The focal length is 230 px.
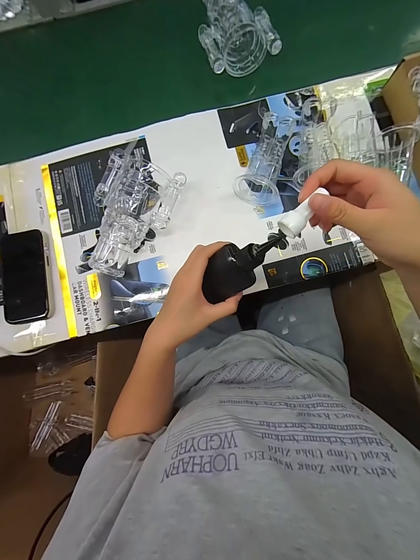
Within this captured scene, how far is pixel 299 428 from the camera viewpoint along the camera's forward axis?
251mm

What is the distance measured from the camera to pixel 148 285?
1.285 ft

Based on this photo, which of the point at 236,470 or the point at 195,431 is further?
the point at 195,431

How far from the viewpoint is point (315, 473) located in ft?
0.699

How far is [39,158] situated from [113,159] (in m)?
0.165

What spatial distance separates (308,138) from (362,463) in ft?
1.459

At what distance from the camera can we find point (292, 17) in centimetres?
63.9

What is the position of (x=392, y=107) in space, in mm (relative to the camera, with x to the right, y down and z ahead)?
(320, -303, 384)

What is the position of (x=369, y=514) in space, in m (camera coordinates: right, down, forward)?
(0.125, 0.182, 0.182)

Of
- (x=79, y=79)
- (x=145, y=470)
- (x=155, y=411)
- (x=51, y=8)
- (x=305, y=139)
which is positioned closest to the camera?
(x=145, y=470)

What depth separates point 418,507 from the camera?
180 mm

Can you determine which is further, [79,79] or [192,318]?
[79,79]

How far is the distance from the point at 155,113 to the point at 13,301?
32.16 inches

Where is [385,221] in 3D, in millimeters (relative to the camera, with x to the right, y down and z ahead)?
(140, -47, 178)

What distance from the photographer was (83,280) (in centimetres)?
40.0

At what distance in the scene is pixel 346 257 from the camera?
1.236 ft

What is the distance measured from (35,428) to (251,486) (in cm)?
87.5

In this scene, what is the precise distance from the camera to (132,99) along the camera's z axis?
819 millimetres

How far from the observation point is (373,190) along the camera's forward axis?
184 millimetres

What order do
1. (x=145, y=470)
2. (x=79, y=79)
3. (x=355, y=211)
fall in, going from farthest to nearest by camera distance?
(x=79, y=79), (x=145, y=470), (x=355, y=211)

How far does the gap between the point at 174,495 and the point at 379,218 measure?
295mm

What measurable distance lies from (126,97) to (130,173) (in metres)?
0.685
